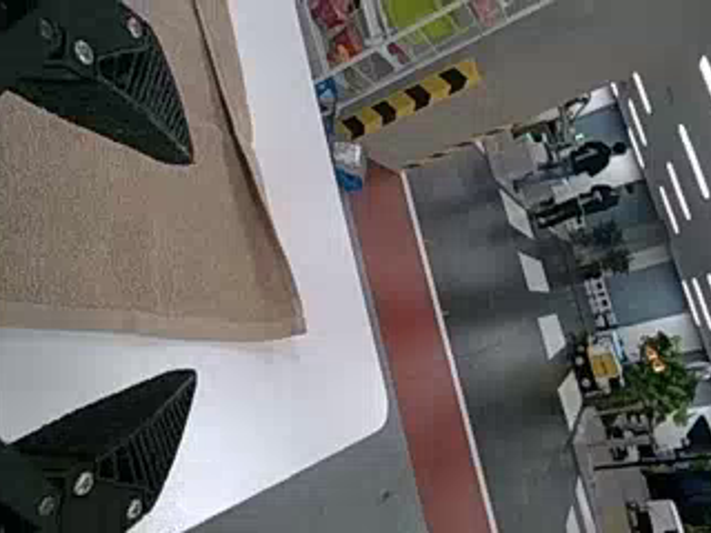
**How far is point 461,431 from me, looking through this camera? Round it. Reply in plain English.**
The depth of point 461,431 is 3.0 m.

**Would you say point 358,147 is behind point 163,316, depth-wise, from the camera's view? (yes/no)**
Yes.

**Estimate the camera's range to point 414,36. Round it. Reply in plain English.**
The image puts point 414,36 at a depth of 1.8 m.

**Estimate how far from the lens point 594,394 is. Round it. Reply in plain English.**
Point 594,394 appears at a camera distance of 7.8 m.

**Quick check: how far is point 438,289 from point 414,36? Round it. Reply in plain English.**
Point 438,289 and point 414,36 are 2.0 m apart.

